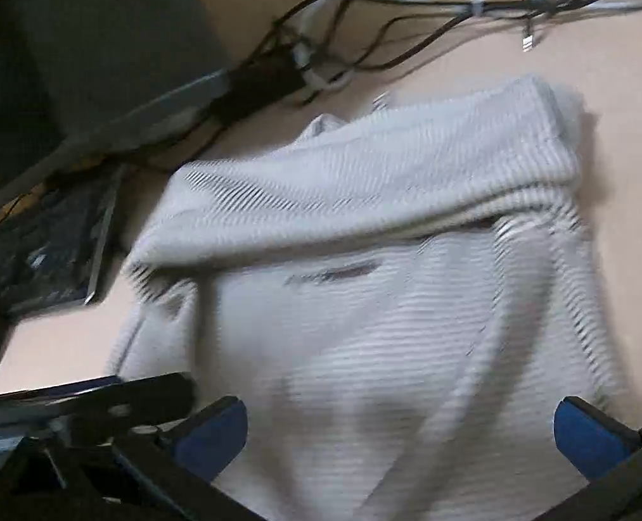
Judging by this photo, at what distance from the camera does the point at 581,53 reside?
32.6 centimetres

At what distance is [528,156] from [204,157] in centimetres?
33.8

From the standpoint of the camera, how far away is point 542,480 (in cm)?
14.4

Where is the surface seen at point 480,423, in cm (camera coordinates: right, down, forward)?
(6.1, 6.4, 17.1)

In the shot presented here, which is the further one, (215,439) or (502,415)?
(502,415)

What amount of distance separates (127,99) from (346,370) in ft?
0.856

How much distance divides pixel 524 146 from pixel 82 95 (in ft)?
1.083

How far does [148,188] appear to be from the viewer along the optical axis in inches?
18.77

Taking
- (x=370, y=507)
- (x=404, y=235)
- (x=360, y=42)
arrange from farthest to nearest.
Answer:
(x=360, y=42)
(x=404, y=235)
(x=370, y=507)

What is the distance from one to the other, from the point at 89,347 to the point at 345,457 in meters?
0.244

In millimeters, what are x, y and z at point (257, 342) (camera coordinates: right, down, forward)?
(-35, 44, 257)

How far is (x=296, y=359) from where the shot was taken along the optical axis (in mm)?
238

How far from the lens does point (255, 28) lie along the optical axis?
481mm

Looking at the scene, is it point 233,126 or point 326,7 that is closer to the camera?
point 326,7

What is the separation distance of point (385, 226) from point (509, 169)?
0.073 metres

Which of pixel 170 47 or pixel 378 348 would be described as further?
pixel 170 47

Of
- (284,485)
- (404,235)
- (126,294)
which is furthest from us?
(126,294)

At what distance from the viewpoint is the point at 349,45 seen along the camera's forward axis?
0.475 meters

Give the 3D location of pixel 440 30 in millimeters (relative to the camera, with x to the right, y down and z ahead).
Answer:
(100, -211, 388)

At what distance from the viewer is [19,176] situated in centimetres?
42.9

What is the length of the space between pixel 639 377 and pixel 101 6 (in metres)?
0.385

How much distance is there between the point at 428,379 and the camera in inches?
7.81

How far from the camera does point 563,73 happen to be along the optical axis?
31.7cm
